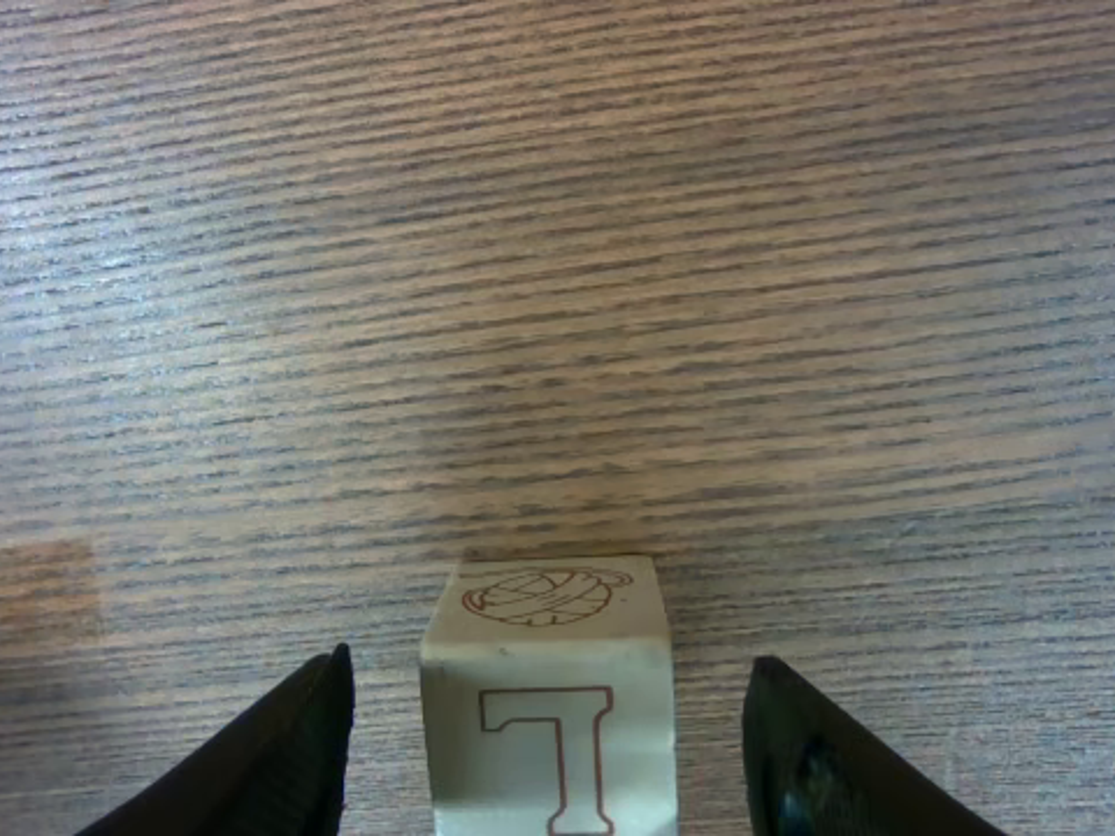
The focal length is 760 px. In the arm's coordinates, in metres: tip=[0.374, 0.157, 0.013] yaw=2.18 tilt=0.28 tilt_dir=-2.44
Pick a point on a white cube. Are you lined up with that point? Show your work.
White cube: pixel (547, 653)
Going straight down, the gripper lands at: (546, 692)
Offset right in the image ≈ 0.000 m
Offset up in the image ≈ 0.009 m
Image right, in the arm's axes = (cos(yaw), sin(yaw)) = (cos(2.18), sin(2.18)) = (-0.572, 0.820)
Image up, in the arm's axes = (-sin(yaw), cos(yaw)) = (-0.820, -0.572)
Move = offset right · image right + offset up · image up = 0.000 · (-0.572, 0.820) + 0.009 · (-0.820, -0.572) = (-0.007, -0.005) m
Target = tip + move = (0.374, 0.157) + (-0.007, -0.005) = (0.367, 0.152) m
Length of the move = √((-0.007)² + (-0.005)²) = 0.009 m
Lined up (within 0.02 m)? 0.009 < 0.02, so yes
